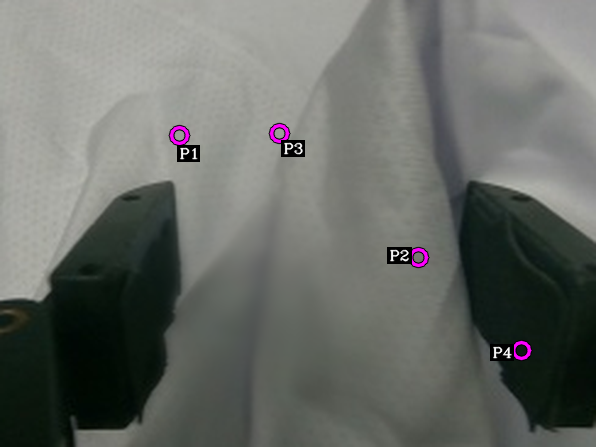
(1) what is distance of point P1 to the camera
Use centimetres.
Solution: The camera is 14.8 centimeters from point P1.
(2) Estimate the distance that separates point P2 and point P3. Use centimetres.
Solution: Roughly 5.8 centimeters in a straight line.
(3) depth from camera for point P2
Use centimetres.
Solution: 10.3 centimeters or so.
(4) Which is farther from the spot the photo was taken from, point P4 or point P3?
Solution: Point P3 is further.
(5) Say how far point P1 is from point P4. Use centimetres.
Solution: Around 10.3 centimeters, point to point.
